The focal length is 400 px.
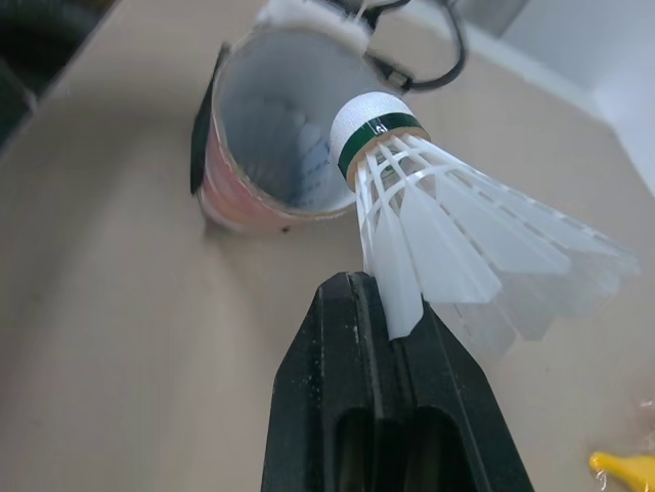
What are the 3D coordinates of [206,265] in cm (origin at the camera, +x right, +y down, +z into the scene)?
(-7.3, 1.0, 24.1)

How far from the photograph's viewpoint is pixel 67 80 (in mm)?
278

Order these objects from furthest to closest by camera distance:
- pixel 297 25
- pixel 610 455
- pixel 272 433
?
pixel 610 455 > pixel 297 25 > pixel 272 433

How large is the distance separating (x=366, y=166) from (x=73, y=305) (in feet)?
0.58

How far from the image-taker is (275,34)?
0.15 m

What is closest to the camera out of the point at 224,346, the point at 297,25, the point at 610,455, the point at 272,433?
the point at 272,433

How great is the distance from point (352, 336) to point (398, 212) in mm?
32

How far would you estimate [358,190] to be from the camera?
0.10 meters

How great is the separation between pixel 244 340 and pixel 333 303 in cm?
16.7

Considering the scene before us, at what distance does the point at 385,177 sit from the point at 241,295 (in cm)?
16.6

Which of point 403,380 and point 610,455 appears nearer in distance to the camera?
point 403,380

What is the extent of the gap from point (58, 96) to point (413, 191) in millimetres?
286

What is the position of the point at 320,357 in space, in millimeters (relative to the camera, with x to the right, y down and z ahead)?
(-1, 17, 63)

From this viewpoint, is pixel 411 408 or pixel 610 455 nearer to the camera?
pixel 411 408

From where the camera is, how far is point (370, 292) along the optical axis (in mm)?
75

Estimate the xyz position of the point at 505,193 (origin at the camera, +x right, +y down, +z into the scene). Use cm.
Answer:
(3.7, -1.2, 8.3)

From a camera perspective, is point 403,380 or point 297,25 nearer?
point 403,380

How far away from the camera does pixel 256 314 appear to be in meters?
0.24

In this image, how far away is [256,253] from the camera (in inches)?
10.19

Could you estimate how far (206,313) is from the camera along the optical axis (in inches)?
8.88

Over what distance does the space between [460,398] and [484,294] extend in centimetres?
1.9

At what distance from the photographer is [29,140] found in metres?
0.24

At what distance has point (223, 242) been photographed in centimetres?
25.4
